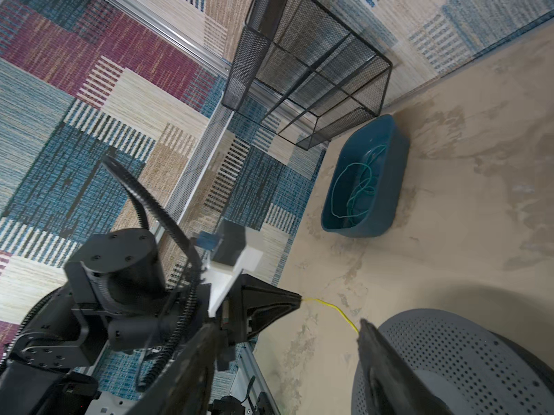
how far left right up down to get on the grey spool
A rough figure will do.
Correction is 16 centimetres to the right and 12 centimetres down.
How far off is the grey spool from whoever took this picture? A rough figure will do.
Maybe 21 centimetres.
